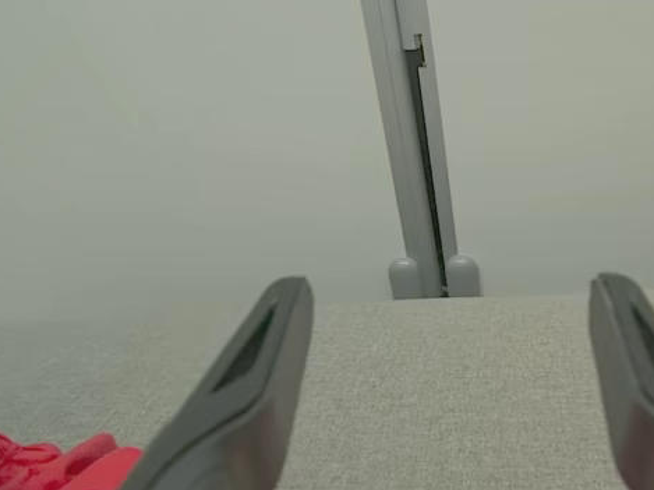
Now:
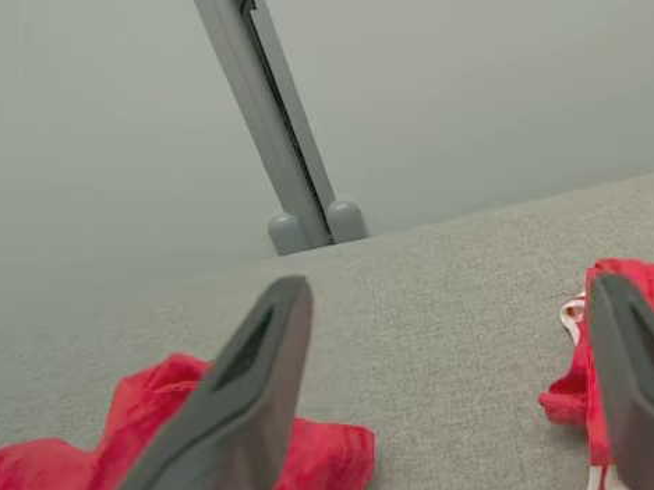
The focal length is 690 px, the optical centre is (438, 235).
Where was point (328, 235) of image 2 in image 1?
[443, 286]
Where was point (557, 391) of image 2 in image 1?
out of view
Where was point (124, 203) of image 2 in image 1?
[262, 222]
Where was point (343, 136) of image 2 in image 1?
[477, 194]
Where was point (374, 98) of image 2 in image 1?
[514, 164]
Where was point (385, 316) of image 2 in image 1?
[532, 374]
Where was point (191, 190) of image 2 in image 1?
[325, 221]
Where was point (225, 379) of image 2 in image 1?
on the gripper
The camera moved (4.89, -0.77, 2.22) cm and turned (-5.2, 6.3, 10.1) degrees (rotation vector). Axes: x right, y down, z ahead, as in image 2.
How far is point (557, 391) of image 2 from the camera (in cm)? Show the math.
Match in image 1: out of view, so can't triangulate
Depth ≈ 26.8 cm
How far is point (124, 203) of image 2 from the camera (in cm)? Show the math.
Match in image 1: (262, 222)
Lens distortion: small
Without the rotation = (262, 222) rotated by (5.2, -6.3, -10.1) degrees = (173, 197)
Disparity in x = 173 − 124 = 49 px
Pixels from centre = 173 − 438 = -265 px
Depth = (focal length × move right − pixels from centre × move ahead) / disparity = (690 × 4.89 − (-265) × 2.22) / 49 = (3374.1 − (-588.3)) / 49 = 3962.4 / 49 = 80.9 cm
